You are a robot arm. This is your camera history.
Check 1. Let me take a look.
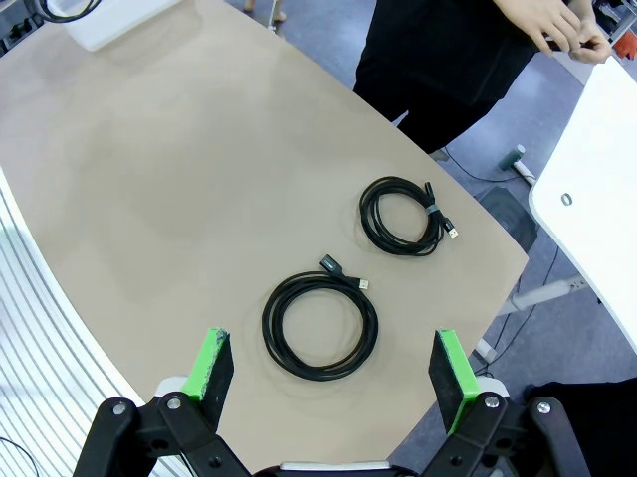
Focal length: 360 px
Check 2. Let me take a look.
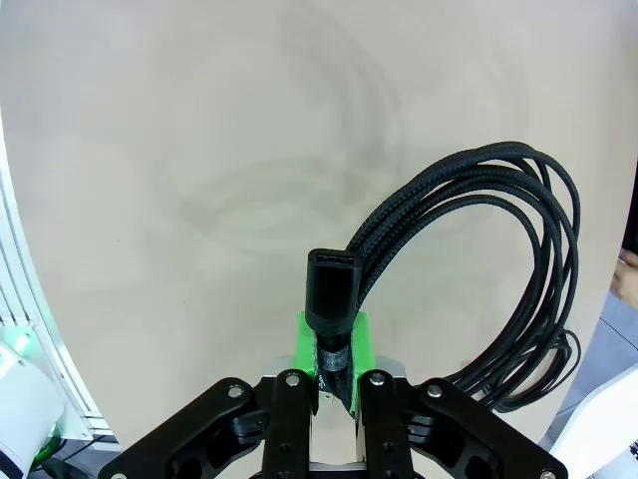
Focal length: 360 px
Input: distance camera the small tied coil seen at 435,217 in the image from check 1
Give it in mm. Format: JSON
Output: {"estimate_mm": 549}
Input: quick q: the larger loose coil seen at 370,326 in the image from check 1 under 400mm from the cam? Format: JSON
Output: {"estimate": false}
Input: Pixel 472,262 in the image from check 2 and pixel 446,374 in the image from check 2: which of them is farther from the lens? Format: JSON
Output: {"estimate": "pixel 446,374 in the image from check 2"}
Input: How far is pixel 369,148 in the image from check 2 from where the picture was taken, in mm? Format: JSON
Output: {"estimate_mm": 232}
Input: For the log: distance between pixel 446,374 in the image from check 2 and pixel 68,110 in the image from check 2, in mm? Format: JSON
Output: {"estimate_mm": 397}
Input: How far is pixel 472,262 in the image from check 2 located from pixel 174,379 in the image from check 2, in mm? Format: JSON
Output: {"estimate_mm": 273}
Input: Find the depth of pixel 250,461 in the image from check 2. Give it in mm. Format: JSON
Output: {"estimate_mm": 341}
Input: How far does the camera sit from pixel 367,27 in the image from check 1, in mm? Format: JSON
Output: {"estimate_mm": 1993}
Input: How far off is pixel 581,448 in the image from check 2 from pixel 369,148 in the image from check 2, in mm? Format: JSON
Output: {"estimate_mm": 851}
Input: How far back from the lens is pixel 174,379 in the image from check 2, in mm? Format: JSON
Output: {"estimate_mm": 278}
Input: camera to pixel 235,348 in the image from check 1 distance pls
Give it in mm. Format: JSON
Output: {"estimate_mm": 460}
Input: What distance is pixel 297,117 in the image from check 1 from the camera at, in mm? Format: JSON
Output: {"estimate_mm": 588}
